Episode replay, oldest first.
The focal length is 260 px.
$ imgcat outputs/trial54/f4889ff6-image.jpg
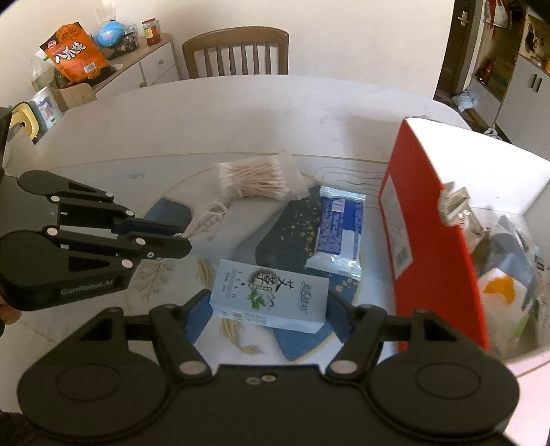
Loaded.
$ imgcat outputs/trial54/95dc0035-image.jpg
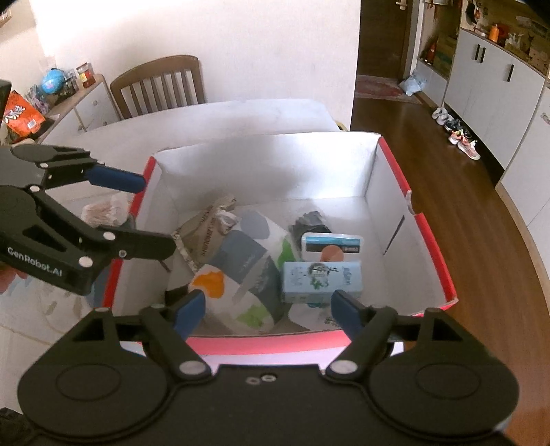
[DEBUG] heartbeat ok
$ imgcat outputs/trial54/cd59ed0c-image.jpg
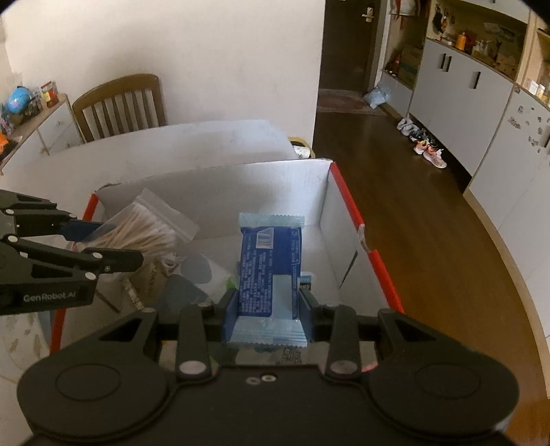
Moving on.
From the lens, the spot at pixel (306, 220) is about 32.5 cm away.
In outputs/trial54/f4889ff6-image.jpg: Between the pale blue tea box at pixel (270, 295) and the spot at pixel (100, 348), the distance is 8.6 cm.
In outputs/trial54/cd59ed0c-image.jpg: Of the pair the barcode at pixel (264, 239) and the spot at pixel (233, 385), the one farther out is the barcode at pixel (264, 239).
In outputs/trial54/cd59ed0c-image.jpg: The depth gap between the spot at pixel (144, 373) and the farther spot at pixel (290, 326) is 7.7 cm.
